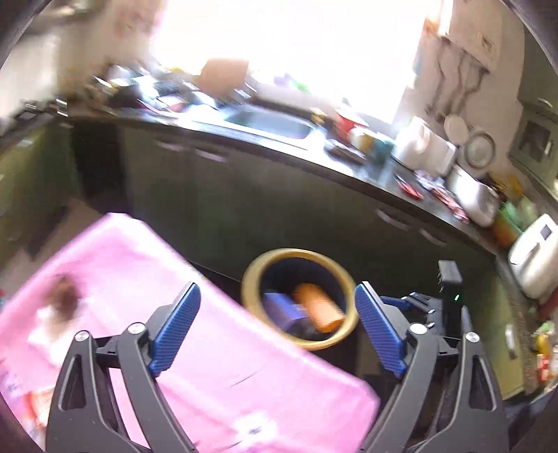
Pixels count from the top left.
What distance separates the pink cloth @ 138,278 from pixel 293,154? 48.3 centimeters
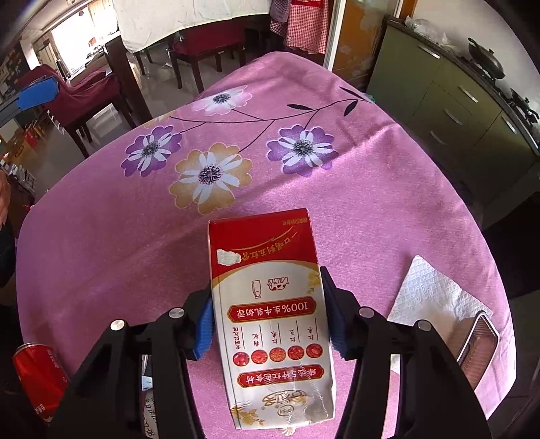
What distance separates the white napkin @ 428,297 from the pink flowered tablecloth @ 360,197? 10.3 centimeters
